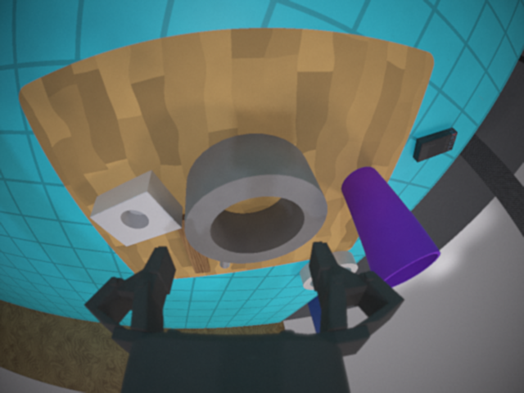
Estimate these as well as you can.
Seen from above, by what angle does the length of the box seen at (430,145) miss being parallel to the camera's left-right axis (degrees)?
16

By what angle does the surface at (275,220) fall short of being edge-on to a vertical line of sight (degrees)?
0

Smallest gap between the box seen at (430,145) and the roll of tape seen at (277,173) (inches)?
4.9

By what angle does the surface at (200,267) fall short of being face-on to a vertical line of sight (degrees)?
0

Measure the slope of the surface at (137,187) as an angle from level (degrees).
90

